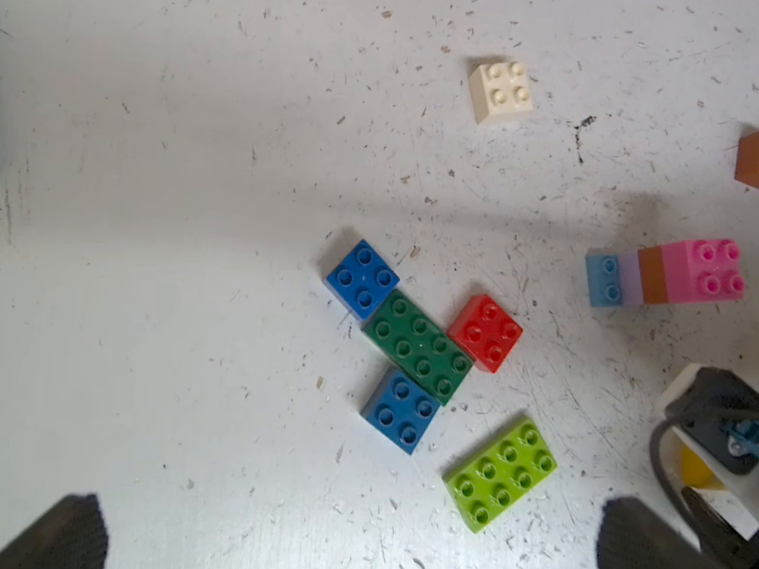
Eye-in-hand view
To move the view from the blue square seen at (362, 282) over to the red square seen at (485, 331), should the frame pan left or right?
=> Right.
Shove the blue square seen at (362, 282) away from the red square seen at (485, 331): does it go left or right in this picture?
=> Left.
